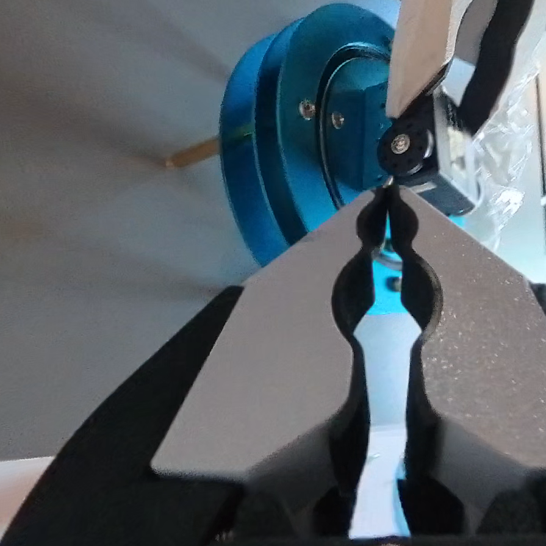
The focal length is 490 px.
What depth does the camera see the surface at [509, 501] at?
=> The surface at [509, 501] appears at a camera distance of 0.06 m.
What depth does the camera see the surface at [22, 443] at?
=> The surface at [22, 443] appears at a camera distance of 0.17 m.
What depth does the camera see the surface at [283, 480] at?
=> The surface at [283, 480] appears at a camera distance of 0.07 m.
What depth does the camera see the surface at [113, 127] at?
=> The surface at [113, 127] appears at a camera distance of 0.20 m.
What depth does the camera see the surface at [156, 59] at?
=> The surface at [156, 59] appears at a camera distance of 0.21 m.
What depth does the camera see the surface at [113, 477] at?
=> The surface at [113, 477] appears at a camera distance of 0.07 m.
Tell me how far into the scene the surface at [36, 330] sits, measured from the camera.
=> The surface at [36, 330] appears at a camera distance of 0.18 m.
